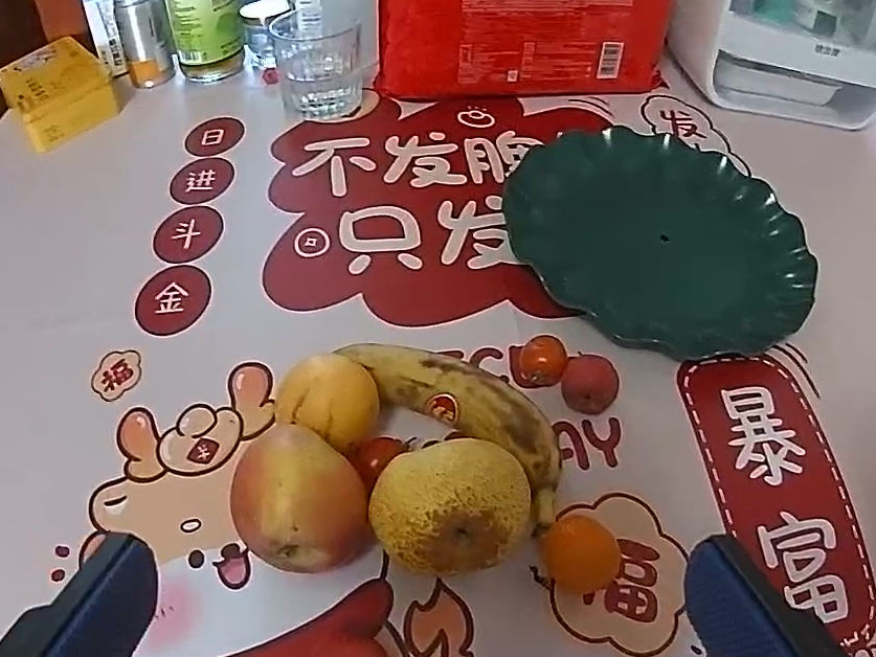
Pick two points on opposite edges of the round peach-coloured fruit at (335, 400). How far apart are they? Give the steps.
True span ≈ 5.3 cm
Endpoints: (285, 376), (379, 422)
Apparent span = √((379 − 285)² + (422 − 376)²) = 105 px
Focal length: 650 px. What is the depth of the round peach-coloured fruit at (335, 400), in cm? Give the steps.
Distance = focal length × true span ÷ apparent span = 650 × 5.3 ÷ 105 = 32.8 cm
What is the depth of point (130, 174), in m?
0.51
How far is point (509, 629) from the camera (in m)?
0.29
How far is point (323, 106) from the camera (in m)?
0.55
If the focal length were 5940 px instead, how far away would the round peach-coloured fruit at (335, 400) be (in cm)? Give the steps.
Distance = focal length × true span ÷ apparent span = 5940 × 5.3 ÷ 105 = 299.8 cm
